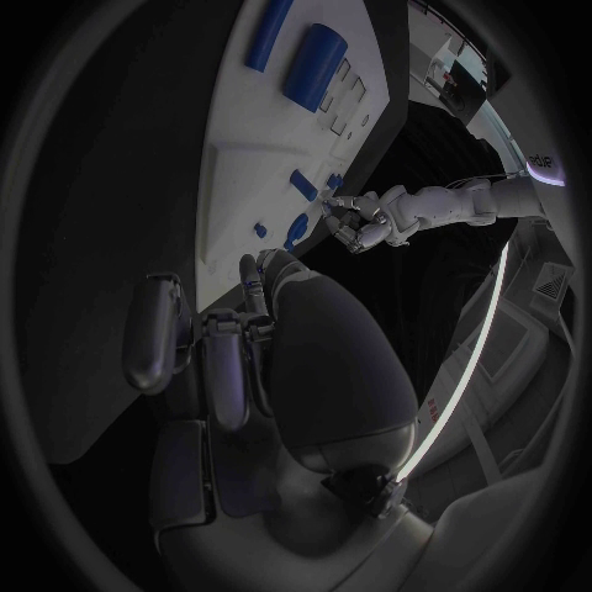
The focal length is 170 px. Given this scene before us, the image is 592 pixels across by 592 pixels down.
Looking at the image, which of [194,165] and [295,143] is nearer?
[194,165]

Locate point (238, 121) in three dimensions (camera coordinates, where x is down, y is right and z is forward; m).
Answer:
(-0.110, -0.042, 0.100)

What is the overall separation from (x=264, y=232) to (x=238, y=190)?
0.224ft

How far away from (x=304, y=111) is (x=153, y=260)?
19.5cm

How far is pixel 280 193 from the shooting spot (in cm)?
19.9

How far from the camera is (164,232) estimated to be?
0.387 ft

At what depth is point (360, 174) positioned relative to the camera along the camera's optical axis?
0.498 metres

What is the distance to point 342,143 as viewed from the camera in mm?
238

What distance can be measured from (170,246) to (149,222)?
3.6 cm

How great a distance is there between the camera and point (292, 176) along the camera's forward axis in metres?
0.189

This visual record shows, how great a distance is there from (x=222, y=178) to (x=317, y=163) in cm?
18.5

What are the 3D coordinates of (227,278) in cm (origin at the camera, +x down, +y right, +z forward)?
(-2.3, -10.6, 26.1)

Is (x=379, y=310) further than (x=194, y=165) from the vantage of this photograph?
Yes

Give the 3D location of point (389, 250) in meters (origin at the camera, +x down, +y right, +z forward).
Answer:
(-0.215, 0.584, 0.889)

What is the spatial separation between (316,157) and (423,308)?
1055 mm

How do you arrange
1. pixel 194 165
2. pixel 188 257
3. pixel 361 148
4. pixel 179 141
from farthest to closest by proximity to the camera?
pixel 361 148 > pixel 188 257 > pixel 194 165 > pixel 179 141

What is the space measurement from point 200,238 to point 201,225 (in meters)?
0.015

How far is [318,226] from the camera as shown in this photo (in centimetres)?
53.9

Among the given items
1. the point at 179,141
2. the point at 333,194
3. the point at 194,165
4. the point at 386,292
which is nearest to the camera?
the point at 179,141

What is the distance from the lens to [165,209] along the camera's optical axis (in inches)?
4.15

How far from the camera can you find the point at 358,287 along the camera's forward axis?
943 mm

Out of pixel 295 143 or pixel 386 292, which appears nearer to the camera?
pixel 295 143

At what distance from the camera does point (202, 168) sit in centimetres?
10.9
